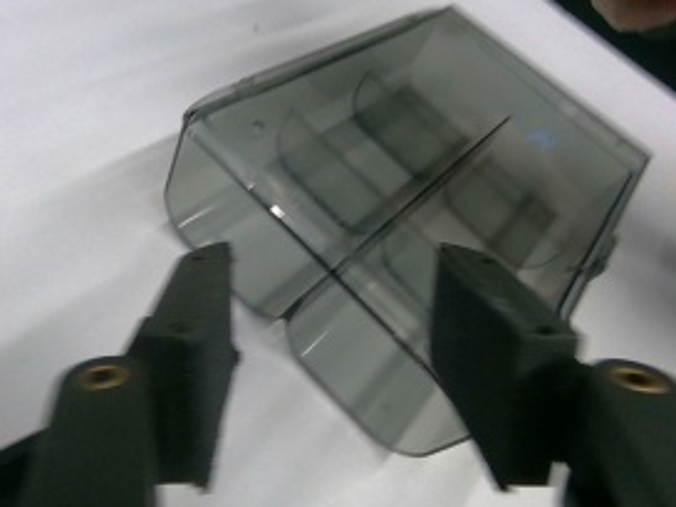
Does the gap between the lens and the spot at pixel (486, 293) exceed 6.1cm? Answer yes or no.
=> Yes.
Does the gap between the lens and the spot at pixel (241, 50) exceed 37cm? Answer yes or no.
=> No.
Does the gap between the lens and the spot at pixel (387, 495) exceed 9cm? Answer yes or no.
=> Yes.
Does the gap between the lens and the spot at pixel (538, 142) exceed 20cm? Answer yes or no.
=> Yes.
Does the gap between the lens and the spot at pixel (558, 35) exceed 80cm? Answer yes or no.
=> No.
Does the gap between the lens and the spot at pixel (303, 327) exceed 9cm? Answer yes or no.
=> Yes.
